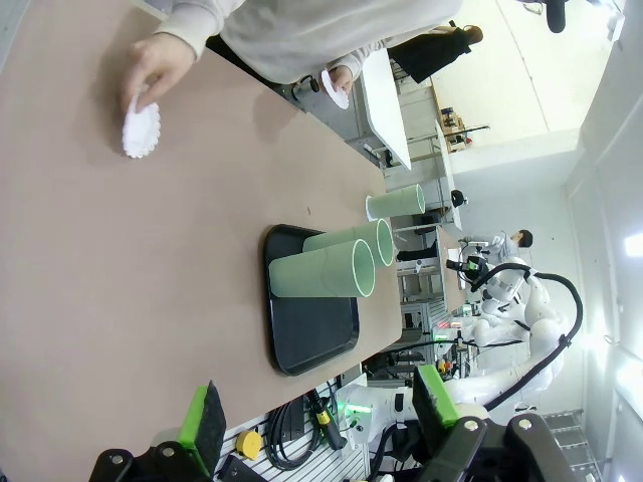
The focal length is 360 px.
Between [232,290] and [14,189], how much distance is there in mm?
331

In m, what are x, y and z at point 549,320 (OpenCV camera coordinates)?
(0.677, 0.225, 0.927)

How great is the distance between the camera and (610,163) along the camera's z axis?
2519mm

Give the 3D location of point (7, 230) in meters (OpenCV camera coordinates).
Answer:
(-0.286, -0.014, 0.241)

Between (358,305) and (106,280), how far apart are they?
2.182 feet

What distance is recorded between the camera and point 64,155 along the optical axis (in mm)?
300

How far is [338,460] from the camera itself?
3.246ft

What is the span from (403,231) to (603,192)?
2450 millimetres

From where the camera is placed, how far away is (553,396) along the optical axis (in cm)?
446.0

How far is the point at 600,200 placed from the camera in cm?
301.4

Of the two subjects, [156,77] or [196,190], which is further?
[196,190]

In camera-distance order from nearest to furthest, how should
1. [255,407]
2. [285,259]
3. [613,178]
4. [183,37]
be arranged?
[183,37] < [255,407] < [285,259] < [613,178]

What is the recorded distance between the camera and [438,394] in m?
0.108

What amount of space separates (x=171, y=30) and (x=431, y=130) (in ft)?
14.210

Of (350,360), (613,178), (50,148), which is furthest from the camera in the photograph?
(613,178)

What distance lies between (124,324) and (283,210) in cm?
37.4

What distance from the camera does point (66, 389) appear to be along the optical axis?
27.3cm

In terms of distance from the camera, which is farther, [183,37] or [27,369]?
[183,37]

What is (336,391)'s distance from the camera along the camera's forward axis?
1.053 meters

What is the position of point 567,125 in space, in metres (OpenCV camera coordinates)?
(3.272, -1.615, 3.910)

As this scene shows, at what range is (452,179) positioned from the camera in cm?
371.2

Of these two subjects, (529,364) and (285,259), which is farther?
(529,364)

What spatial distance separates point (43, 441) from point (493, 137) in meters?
5.156
